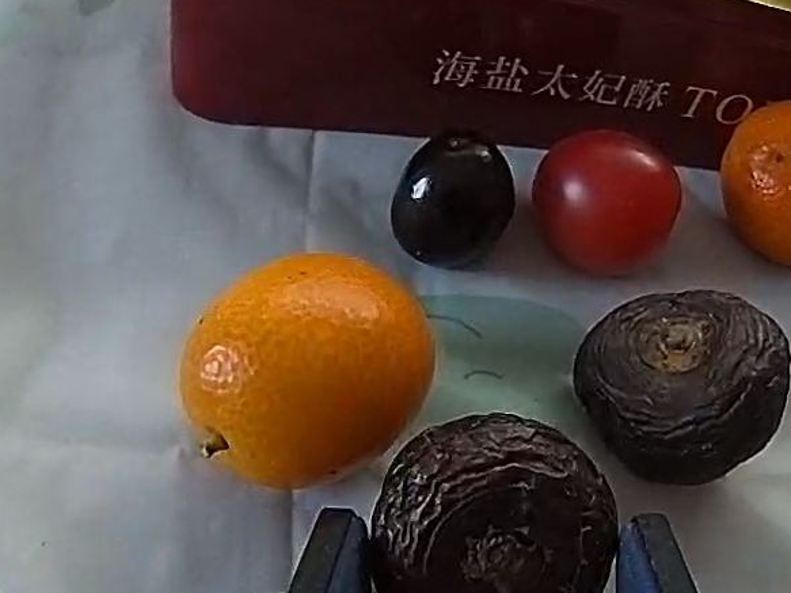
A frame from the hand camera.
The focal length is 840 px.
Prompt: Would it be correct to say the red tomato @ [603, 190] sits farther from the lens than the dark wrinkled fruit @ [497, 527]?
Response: Yes

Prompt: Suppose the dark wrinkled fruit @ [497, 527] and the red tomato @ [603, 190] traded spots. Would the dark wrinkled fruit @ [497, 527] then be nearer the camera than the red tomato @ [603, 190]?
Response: No

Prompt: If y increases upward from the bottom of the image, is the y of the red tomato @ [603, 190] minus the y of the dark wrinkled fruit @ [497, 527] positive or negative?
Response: Positive

